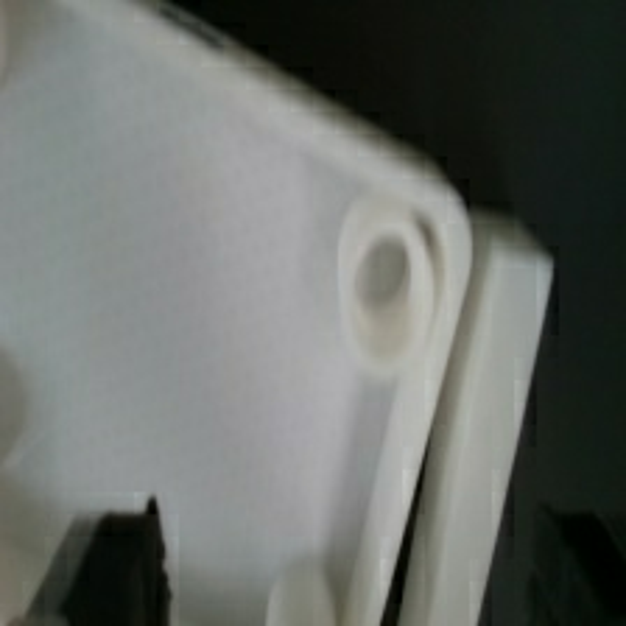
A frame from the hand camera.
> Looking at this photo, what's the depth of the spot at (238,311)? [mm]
185
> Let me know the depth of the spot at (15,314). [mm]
183
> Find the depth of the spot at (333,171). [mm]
173
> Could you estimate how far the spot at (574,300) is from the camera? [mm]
189
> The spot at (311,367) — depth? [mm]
190
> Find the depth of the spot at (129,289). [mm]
182
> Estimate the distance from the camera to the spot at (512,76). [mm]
170
